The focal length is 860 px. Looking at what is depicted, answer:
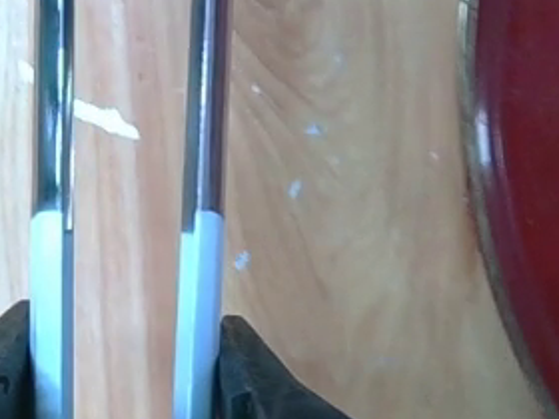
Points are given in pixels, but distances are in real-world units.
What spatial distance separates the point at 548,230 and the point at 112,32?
0.109 meters

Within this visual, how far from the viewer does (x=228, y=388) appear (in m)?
0.117

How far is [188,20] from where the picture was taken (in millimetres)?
201

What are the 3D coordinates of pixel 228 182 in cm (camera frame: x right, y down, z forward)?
(-1.3, -0.6, 20.4)

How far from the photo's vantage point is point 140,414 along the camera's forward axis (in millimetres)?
210

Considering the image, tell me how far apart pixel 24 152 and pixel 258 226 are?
6.0 cm

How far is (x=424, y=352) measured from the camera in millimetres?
206

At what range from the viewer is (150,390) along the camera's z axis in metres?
0.210

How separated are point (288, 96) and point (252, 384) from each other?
0.104 meters

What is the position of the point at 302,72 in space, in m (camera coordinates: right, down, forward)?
(0.005, -0.031, 0.201)

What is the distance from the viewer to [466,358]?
0.206 m

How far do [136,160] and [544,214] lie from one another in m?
0.093

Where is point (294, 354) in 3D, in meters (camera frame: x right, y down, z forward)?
(0.003, 0.035, 0.207)

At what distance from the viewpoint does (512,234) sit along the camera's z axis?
19.5cm

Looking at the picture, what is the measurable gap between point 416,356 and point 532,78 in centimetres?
6.8

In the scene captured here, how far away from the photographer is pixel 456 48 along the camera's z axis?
0.654ft

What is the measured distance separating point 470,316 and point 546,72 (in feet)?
0.187

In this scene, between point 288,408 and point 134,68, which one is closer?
point 288,408

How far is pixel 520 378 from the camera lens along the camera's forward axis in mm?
206
